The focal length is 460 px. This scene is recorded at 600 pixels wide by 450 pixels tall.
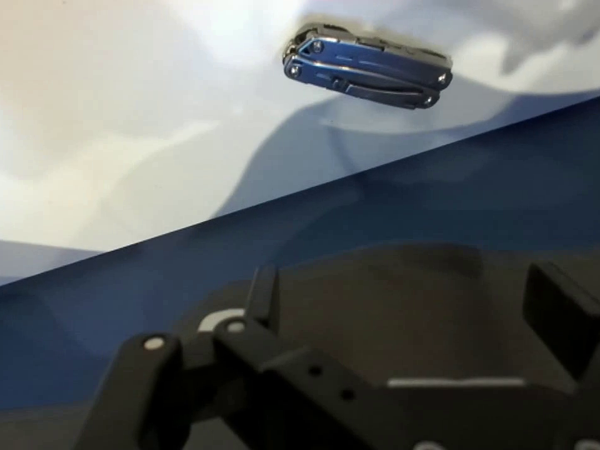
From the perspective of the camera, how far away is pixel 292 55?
0.832ft

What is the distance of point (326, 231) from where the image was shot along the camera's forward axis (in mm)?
331

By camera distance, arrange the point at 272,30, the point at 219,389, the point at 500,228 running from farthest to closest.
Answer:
the point at 500,228 > the point at 272,30 > the point at 219,389

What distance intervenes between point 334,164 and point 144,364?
252mm

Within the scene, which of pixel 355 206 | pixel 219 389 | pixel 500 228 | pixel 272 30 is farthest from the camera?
pixel 355 206

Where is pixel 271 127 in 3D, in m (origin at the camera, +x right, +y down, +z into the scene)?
(-0.018, -0.064, 0.303)

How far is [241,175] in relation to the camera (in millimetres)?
337

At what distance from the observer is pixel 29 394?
1.178 ft

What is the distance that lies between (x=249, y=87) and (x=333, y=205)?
0.352 feet

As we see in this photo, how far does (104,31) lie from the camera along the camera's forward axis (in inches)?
9.53

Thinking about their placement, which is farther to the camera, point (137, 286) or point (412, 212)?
point (137, 286)

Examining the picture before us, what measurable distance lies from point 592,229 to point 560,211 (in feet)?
0.068

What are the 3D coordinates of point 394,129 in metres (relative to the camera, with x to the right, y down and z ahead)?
(0.064, -0.065, 0.312)

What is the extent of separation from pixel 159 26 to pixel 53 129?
0.104 metres

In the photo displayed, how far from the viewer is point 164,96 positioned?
0.909ft

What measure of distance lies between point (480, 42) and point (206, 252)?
23.9cm

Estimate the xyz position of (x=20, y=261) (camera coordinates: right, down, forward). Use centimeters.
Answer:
(-24.0, 3.2, 40.4)

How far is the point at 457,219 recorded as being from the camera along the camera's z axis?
11.84 inches

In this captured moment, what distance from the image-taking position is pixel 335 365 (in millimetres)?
93

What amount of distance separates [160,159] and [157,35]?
0.307ft

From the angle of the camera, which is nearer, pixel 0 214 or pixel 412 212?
pixel 412 212

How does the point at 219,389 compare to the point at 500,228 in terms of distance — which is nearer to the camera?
the point at 219,389

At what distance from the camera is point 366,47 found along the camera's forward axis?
0.819 ft
